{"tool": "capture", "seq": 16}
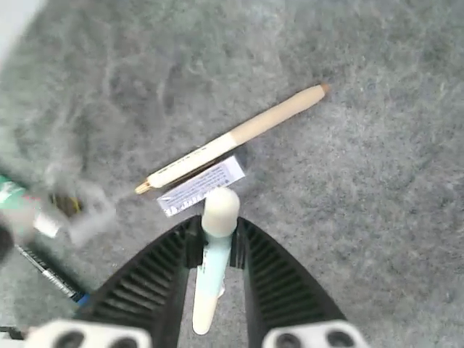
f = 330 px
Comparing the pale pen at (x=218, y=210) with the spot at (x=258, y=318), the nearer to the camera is the spot at (x=258, y=318).
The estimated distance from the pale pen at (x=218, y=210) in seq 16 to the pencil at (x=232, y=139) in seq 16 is 100 millimeters.
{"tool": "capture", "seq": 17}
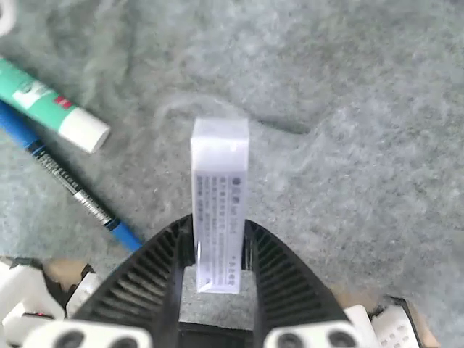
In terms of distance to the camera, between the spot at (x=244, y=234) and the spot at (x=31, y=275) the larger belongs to the spot at (x=31, y=275).
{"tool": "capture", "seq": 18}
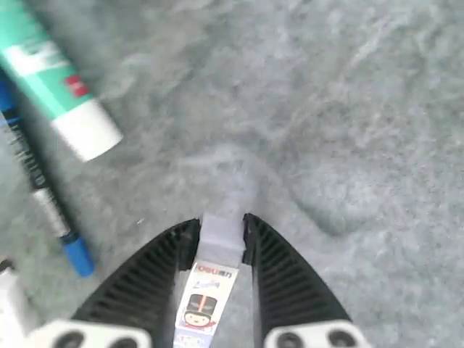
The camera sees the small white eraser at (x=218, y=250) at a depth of 122 millimeters.
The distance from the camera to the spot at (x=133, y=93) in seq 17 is 201 millimeters.
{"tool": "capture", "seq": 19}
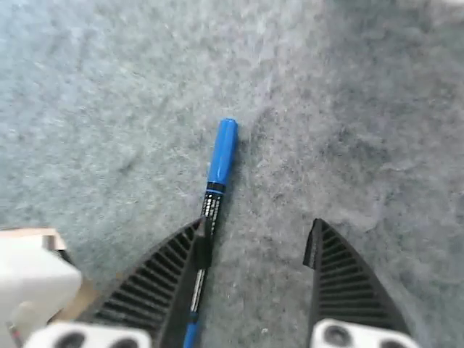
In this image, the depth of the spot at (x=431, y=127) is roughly 188 millimeters.
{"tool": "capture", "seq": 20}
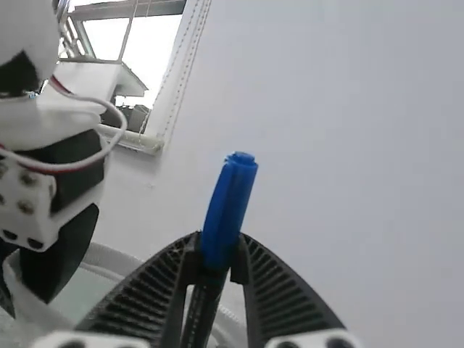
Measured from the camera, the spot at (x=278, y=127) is 464 millimeters away.
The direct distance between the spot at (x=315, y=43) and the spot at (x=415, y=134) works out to 194 millimeters.
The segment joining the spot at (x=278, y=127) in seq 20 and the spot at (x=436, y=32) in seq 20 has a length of 220 millimeters.
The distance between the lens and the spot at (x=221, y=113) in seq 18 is 153 millimeters.
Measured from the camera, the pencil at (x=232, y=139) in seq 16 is 214 millimeters away.
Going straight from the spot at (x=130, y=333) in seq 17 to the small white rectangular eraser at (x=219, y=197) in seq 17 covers 51 millimeters.
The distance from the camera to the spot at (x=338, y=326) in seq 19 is 76 millimeters.
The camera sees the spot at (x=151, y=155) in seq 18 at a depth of 163 millimeters.
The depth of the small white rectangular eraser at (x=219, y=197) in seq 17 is 112 millimeters.
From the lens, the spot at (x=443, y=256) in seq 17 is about 228 millimeters away.
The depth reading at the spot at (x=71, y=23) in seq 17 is 188 millimeters.
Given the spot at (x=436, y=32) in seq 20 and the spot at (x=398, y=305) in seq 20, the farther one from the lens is the spot at (x=436, y=32) in seq 20.
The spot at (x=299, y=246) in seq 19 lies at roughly 180 millimeters from the camera.
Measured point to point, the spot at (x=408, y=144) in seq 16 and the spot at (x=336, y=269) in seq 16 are 102 millimeters apart.
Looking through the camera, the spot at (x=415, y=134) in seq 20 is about 374 millimeters away.
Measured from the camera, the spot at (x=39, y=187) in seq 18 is 163 millimeters away.
